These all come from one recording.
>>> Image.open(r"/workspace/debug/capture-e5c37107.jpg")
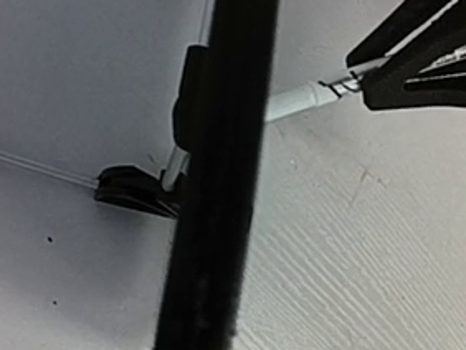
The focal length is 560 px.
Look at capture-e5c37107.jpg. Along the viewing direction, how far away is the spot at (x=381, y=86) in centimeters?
20.5
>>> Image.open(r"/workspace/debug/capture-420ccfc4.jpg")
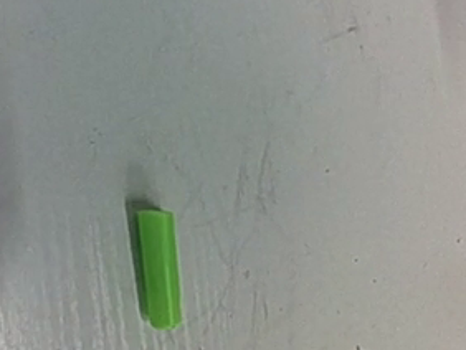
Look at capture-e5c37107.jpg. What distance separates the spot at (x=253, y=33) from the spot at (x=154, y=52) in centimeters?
23.2
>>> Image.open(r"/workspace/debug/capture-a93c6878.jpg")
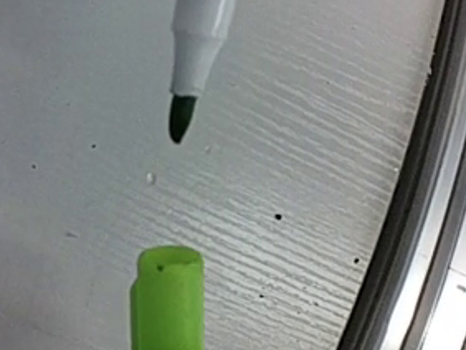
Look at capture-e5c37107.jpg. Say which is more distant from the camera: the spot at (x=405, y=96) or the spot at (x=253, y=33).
spot at (x=405, y=96)
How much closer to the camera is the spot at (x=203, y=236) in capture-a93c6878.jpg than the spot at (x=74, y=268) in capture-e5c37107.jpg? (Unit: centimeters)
4.1
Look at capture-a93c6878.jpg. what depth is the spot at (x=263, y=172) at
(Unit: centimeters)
21.4
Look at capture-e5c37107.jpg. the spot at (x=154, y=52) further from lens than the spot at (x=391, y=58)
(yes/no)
Yes.
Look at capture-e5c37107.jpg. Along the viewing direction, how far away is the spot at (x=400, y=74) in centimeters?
20.2
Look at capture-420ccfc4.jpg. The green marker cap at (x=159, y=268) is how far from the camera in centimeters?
18.7
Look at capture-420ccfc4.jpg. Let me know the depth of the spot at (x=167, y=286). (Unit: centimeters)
18.8
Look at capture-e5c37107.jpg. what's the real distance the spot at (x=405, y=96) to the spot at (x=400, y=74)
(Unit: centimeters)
1.1
